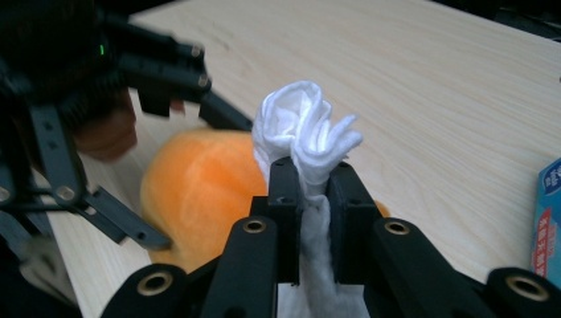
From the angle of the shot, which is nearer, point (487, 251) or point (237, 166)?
point (237, 166)

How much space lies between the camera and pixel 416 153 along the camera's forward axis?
0.270 m

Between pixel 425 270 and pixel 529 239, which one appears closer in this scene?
pixel 425 270

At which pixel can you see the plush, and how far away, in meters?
(199, 192), 0.108 meters

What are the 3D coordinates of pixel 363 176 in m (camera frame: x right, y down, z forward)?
(0.073, 0.016, 0.255)

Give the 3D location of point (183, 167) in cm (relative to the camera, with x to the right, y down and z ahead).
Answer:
(-4.4, 0.4, 13.1)

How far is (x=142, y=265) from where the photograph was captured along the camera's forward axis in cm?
21.0

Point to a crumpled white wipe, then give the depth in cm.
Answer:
(301, 130), 9.6 cm

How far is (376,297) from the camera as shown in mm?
67

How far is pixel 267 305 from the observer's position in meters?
0.046

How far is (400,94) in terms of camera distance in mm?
325

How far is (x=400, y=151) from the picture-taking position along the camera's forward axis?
27.2 cm

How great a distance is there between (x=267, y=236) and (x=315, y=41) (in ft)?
1.282

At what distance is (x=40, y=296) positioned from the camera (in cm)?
27.9

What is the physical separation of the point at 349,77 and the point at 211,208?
29.1 cm

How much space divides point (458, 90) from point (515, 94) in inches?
2.36

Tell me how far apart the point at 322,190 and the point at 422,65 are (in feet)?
1.111

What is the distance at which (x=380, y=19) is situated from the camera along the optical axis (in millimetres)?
443
